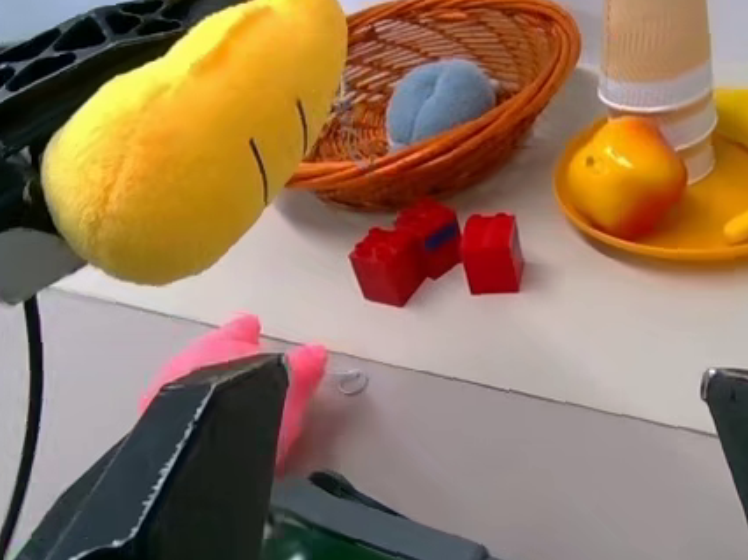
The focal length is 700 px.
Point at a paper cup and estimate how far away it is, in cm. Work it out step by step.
Pixel: (657, 25)
Endpoints: (604, 20), (708, 20)
Size in pixels = 708 - 604 = 104 px
Real size: about 5.8 cm
Distance = focal length * real size / size in pixels = 700 * 5.8 / 104 = 39.0 cm
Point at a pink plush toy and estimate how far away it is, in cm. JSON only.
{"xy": [236, 341], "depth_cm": 37.3}
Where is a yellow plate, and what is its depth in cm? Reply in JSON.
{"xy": [689, 236], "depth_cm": 41.2}
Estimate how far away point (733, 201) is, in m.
0.43
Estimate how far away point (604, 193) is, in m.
0.39
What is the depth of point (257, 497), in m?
0.09
